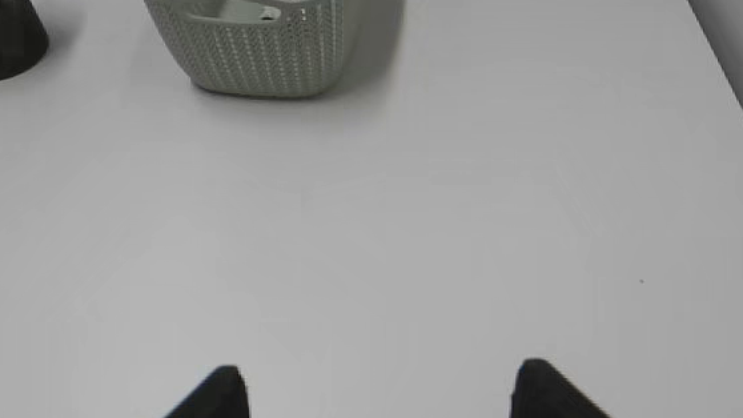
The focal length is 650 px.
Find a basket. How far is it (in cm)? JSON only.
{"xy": [233, 53], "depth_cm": 45.6}
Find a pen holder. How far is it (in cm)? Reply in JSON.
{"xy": [3, 33], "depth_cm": 49.8}
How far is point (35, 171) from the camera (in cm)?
45.9
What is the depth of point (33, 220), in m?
0.43
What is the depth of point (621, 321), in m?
0.38
